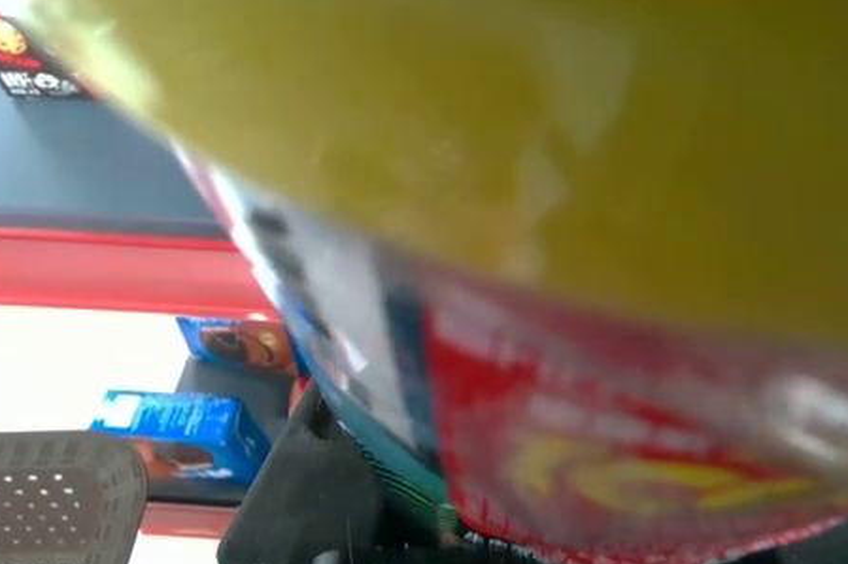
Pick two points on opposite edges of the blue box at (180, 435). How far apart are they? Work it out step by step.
True size ≈ 7.3 cm
Edges: (178, 475), (183, 393)
Size in pixels = √((183 − 178)² + (475 − 393)²) = 82 px
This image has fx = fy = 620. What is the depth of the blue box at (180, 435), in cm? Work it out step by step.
Distance from the camera = focal length × true size ÷ size in pixels = 620 × 7.3 ÷ 82 = 55.2 cm
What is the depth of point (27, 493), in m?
0.261
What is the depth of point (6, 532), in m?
0.278
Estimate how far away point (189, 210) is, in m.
0.279
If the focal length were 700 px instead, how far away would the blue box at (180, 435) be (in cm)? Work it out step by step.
Distance from the camera = focal length × true size ÷ size in pixels = 700 × 7.3 ÷ 82 = 62.3 cm
